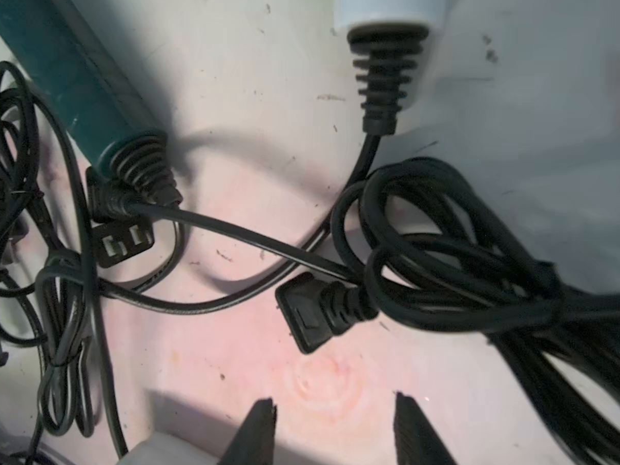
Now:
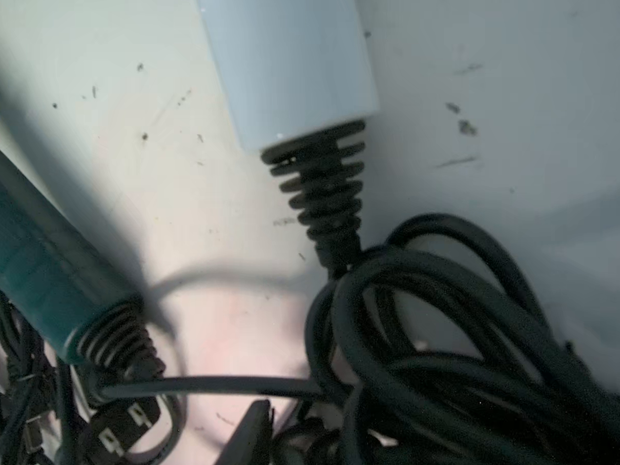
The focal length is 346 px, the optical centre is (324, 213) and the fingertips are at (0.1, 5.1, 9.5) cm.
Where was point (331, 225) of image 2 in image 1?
[383, 101]
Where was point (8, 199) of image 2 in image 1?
[54, 8]
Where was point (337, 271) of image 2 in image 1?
[374, 136]
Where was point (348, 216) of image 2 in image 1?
[394, 99]
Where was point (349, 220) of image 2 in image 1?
[393, 103]
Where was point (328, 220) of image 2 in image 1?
[381, 96]
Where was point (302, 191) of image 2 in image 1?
[367, 71]
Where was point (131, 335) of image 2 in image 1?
[158, 164]
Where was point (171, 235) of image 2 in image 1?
[213, 89]
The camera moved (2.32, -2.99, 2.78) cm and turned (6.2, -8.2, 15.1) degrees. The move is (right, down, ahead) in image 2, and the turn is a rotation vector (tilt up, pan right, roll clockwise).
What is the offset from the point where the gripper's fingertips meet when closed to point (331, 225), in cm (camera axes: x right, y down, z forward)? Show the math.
In image 1: (383, 101)
Lens distortion: small, but non-square pixels can throw off triangulation
Estimated depth ≈ 7.9 cm
Right of the camera = (x - centre x) · depth / focal length = (331 - 324) · 7.9 / 346 = 0.2 cm
Down from the camera = (y - centre y) · depth / focal length = (225 - 213) · 7.9 / 346 = 0.3 cm
From the fingertips = (right, down, depth) - fingertips = (0.2, 0.3, 7.9) - (0.1, 5.1, 9.5) = (0.1, -4.8, -1.6) cm
Between the fingers? no
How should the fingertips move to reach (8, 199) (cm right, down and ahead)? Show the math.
In image 1: (54, 8)
Lens distortion: small
With the camera's turn undone = (54, 8) rotated by (-6.2, 8.2, -15.1) degrees = (103, 131)
Parallax in x = 103 - 8 = 95 px
Pixels from centre = 103 - 324 = -221 px
Depth = (focal length · move right - pixels from centre · move ahead) / parallax = (346 · 2.32 - (-221) · 2.78) / 95 = (802.72 - (-614.38)) / 95 = 1417.1 / 95 = 14.9 cm
Right of the camera = (x - centre x) · depth / focal length = (8 - 324) · 14.9 / 346 = -13.6 cm
Down from the camera = (y - centre y) · depth / focal length = (199 - 213) · 14.9 / 346 = -0.6 cm
From the fingertips = (right, down, depth) - fingertips = (-13.6, -0.6, 14.9) - (0.1, 5.1, 9.5) = (-13.7, -5.7, 5.4) cm
Between the fingers? no
